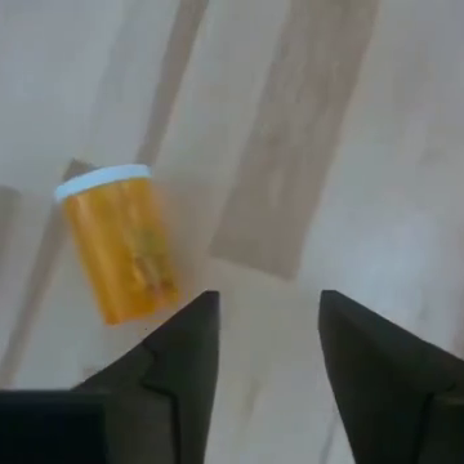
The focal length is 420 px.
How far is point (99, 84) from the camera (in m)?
0.228
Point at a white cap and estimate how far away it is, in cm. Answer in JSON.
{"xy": [110, 174], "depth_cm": 18.5}
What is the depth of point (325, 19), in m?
0.228
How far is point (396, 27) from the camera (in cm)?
22.6
